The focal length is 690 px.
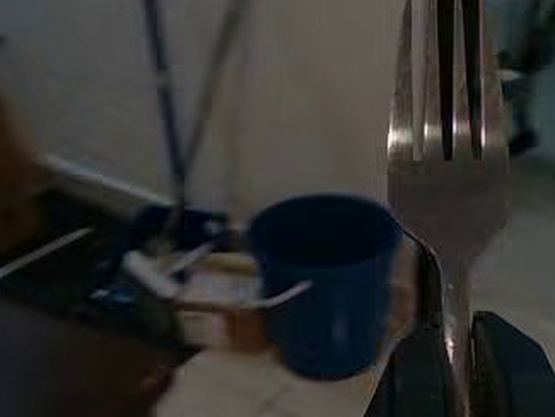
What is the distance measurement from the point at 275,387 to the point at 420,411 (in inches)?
45.34

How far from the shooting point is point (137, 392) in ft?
1.095

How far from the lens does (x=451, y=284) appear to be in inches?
4.33

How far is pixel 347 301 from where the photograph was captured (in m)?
1.092

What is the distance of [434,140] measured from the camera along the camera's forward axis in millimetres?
120

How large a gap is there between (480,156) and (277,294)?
1.003 metres

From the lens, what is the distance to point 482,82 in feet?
0.406

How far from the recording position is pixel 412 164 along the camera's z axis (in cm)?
11.9

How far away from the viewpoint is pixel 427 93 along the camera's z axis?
125mm

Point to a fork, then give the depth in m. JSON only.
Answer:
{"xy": [448, 171], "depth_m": 0.118}

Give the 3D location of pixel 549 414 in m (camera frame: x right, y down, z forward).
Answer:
(0.031, 0.024, 0.074)

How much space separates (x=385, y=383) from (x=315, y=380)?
1142mm

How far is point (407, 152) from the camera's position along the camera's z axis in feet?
0.395

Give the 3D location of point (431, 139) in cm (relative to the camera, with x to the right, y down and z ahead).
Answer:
(2.7, -1.2, 12.0)
